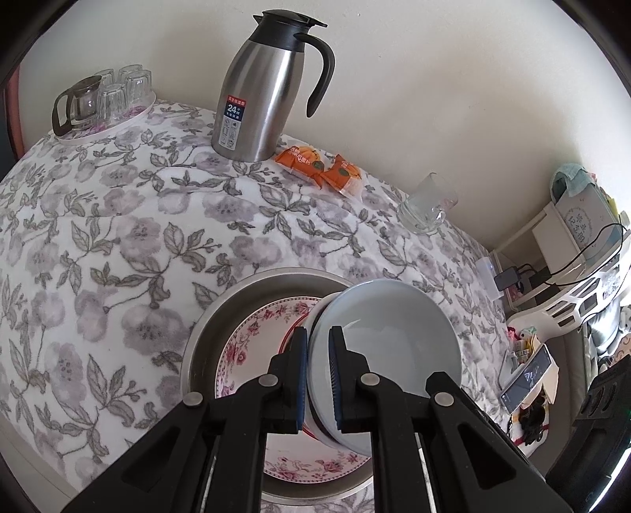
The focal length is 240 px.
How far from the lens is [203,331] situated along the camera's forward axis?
17.7 cm

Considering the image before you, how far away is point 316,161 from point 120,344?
40.0 centimetres

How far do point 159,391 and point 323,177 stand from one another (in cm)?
38.7

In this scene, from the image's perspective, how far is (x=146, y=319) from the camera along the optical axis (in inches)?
8.24

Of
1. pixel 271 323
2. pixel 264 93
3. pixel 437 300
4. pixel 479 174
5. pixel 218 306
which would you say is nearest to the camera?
pixel 218 306

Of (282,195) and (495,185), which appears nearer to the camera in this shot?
(282,195)

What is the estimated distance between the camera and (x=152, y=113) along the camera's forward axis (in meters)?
0.359

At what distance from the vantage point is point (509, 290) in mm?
567

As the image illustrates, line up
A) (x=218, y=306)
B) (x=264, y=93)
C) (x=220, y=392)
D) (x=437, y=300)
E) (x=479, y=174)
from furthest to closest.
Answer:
(x=479, y=174) → (x=437, y=300) → (x=264, y=93) → (x=218, y=306) → (x=220, y=392)

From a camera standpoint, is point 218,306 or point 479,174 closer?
point 218,306

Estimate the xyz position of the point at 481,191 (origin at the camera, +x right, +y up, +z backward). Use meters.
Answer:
(0.452, 0.216, -0.516)

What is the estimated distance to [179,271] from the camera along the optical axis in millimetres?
250

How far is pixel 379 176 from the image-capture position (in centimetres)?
55.4

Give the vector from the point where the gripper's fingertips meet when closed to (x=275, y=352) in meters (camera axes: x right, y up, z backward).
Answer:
(-0.037, -0.042, -0.089)

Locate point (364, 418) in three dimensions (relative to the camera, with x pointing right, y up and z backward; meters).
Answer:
(0.016, -0.047, -0.067)

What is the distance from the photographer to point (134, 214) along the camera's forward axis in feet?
0.827

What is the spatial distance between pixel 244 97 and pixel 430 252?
0.446 metres

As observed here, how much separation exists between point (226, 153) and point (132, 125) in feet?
0.809

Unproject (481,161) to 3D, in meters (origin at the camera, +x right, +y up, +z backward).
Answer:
(0.414, 0.274, -0.450)

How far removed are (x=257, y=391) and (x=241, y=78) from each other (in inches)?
15.11

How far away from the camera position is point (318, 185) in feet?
1.354

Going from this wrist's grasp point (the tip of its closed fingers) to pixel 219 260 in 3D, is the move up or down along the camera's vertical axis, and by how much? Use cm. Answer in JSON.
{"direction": "up", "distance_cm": 4.8}

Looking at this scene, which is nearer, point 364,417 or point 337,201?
point 364,417

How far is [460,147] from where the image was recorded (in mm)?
441

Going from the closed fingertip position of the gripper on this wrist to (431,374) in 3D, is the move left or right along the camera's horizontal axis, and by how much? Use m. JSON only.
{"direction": "right", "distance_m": 0.083}

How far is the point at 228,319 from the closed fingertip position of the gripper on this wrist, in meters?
0.098

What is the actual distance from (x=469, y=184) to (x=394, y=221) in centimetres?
28.5
